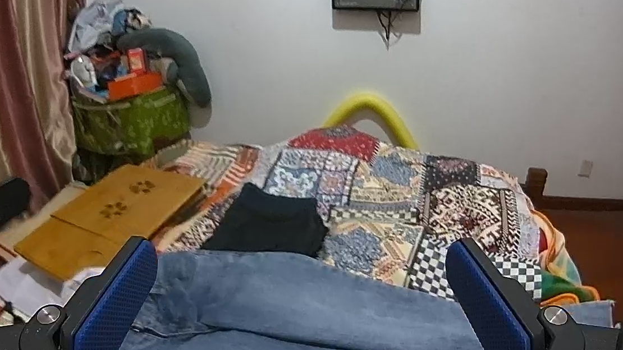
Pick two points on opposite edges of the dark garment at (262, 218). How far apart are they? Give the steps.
Actual size ≈ 19.7 cm
Opposite edges: (223, 216), (322, 222)
Size in pixels = √((322 - 223)² + (222 - 216)²) = 99 px
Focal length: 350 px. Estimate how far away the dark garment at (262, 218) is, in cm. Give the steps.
Distance from the camera = focal length · actual size / size in pixels = 350 · 19.7 / 99 = 69.6 cm
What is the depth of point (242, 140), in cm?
188.9
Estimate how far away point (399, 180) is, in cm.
82.1
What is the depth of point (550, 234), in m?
0.512
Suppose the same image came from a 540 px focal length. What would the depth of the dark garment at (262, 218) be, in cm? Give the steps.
Distance from the camera = focal length · actual size / size in pixels = 540 · 19.7 / 99 = 107.5 cm
